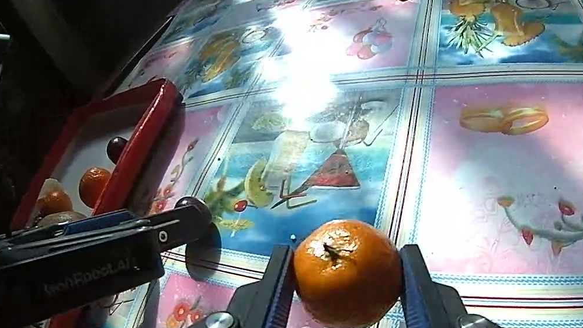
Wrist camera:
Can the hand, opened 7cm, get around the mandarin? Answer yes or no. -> Yes.
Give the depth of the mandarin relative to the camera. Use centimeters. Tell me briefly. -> About 10.2cm.
